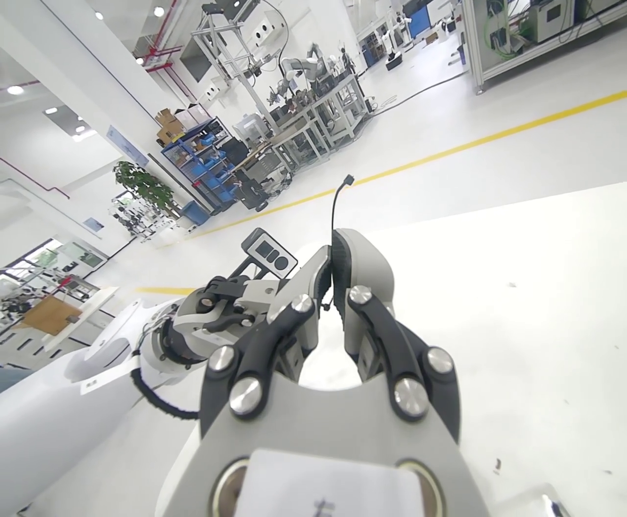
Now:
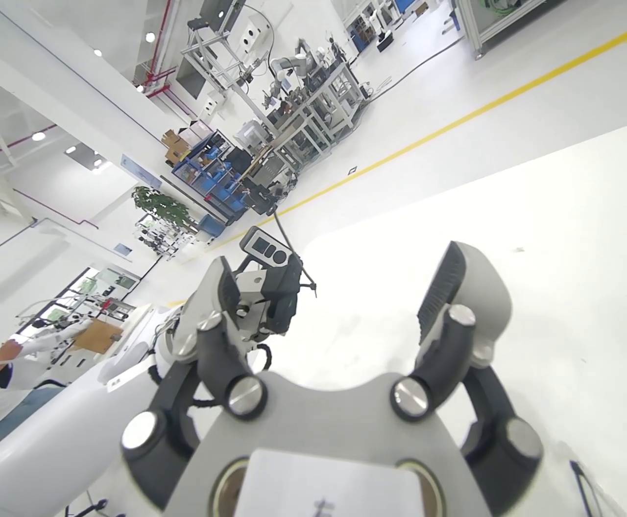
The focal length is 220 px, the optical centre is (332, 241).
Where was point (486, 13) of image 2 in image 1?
[491, 54]
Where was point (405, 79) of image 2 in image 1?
[409, 101]
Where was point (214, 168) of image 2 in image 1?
[208, 154]
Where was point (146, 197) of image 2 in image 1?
[129, 173]
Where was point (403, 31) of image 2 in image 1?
[412, 55]
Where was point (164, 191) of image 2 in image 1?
[149, 170]
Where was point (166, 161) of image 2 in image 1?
[157, 140]
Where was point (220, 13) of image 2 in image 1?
[236, 3]
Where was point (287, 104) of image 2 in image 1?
[292, 103]
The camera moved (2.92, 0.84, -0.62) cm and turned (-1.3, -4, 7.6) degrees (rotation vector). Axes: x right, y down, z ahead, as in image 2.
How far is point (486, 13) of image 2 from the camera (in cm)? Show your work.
In image 1: (491, 54)
Lens distortion: small
With the camera's turn undone = (491, 54) rotated by (1.3, 4, -7.6) degrees = (490, 13)
Disparity in x = 490 - 486 = 4 px, too small to triangulate
Depth: about 212.4 cm
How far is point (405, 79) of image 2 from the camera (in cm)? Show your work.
In image 1: (409, 101)
Lens distortion: small
With the camera's turn undone = (409, 101) rotated by (1.3, 4, -7.6) degrees = (407, 80)
Disparity in x = 407 - 405 = 2 px, too small to triangulate
Depth: about 357.0 cm
